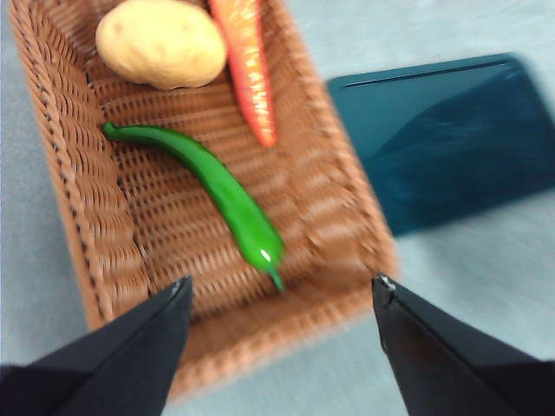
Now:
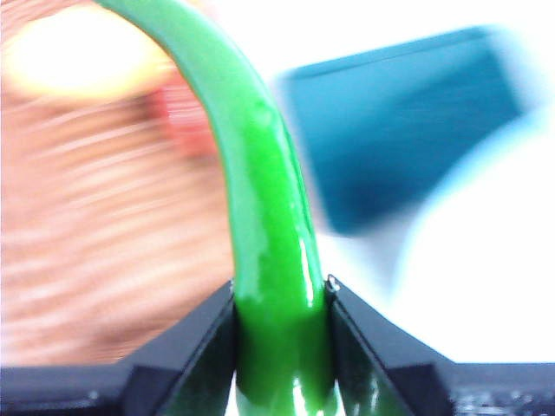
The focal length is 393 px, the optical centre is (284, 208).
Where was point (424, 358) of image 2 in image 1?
on the gripper
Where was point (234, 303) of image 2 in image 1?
moved
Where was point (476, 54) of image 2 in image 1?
[518, 85]
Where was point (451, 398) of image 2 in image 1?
on the gripper
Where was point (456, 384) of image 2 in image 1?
on the gripper
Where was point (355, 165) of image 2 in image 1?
[412, 173]
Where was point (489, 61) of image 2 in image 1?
[529, 93]
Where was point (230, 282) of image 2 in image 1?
moved
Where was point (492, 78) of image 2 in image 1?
[533, 108]
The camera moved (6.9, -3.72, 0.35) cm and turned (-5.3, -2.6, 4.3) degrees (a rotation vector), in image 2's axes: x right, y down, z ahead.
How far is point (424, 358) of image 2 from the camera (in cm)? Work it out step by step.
In image 1: it moves with the camera, so can't triangulate
Estimated depth ≈ 8.1 cm
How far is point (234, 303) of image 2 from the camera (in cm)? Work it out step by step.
In image 1: it moved, so can't triangulate
Estimated depth ≈ 11.3 cm
